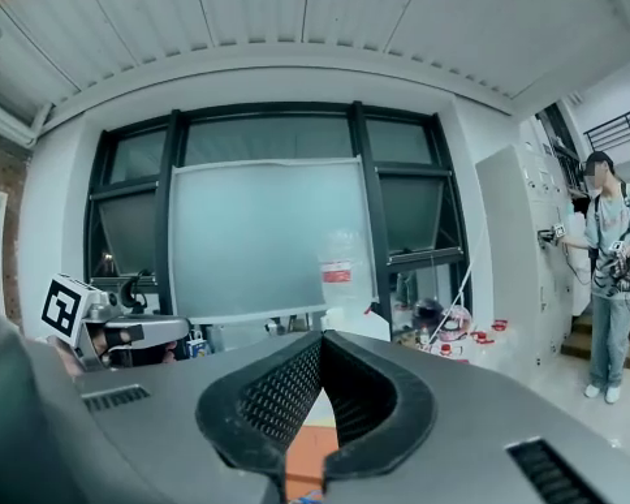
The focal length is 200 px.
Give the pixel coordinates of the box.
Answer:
(313,459)

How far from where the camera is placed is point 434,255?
152.1cm

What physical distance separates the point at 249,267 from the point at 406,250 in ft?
4.652

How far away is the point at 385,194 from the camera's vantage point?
1592 mm

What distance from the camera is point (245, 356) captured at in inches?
3.32

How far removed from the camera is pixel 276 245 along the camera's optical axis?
1.462 metres

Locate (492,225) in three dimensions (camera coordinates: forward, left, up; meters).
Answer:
(1.227, -1.428, 0.184)

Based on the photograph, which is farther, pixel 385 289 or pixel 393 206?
pixel 393 206

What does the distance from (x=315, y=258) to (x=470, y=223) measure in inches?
55.80

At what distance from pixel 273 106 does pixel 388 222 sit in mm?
1455

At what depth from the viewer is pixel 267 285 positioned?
1.450 metres

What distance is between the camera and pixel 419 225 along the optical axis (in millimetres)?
1741

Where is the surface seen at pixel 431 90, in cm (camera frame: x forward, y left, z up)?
(130.3, -107.4, 149.8)

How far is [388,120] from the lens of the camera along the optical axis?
1.667 meters

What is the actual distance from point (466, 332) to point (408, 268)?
0.724m

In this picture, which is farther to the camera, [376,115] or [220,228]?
[376,115]

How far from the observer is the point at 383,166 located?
4.828 ft

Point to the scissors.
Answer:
[303, 503]

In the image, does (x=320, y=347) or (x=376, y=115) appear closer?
(x=320, y=347)
